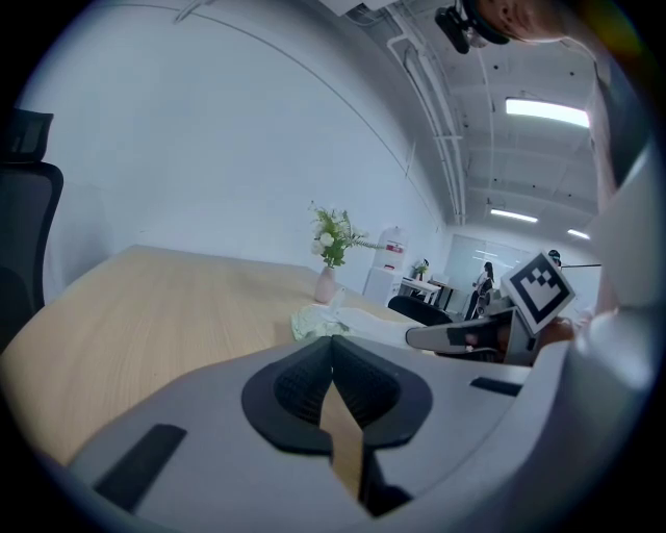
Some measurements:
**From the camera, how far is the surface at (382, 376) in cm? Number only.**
6.3

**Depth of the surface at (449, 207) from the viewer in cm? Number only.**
354.1

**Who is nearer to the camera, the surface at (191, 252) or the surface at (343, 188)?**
surface at (191, 252)

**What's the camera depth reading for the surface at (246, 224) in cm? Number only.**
76.3

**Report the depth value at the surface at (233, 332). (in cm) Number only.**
24.8

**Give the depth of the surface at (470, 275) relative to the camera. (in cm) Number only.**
346.8

